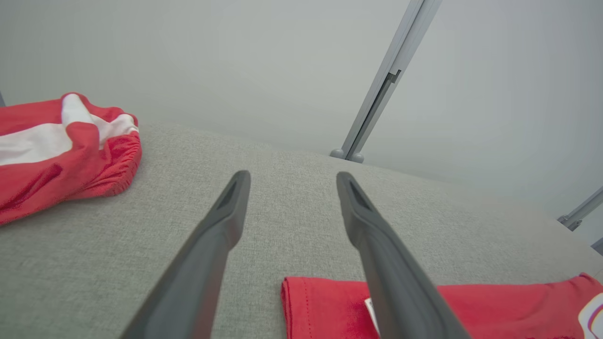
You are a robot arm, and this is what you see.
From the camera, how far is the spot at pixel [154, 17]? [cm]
50.1 cm
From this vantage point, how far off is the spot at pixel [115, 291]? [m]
0.148 m
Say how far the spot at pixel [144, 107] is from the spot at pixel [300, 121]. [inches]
16.7 in
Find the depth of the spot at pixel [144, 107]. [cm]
61.4 cm
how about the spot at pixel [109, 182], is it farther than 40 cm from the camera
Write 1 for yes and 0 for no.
0
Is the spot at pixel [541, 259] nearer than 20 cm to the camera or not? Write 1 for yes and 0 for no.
0
